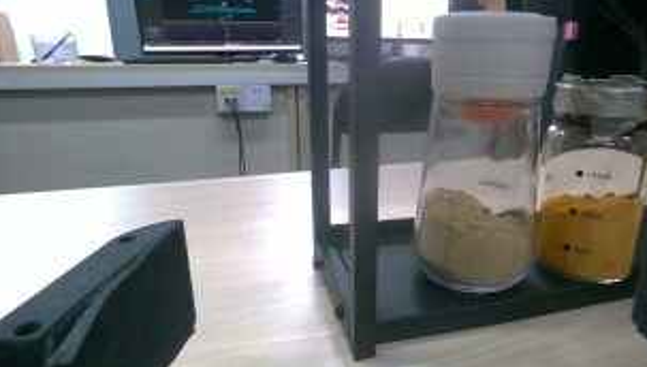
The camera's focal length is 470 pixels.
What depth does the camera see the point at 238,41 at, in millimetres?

The depth is 1894 millimetres.

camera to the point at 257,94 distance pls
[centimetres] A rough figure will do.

Depth: 163 centimetres.

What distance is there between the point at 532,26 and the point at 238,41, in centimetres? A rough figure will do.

177 centimetres or so.

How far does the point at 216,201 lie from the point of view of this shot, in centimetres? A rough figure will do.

About 57 centimetres.

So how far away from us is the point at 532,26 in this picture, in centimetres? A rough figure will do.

Depth: 25 centimetres.

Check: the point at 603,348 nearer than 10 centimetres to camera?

nope

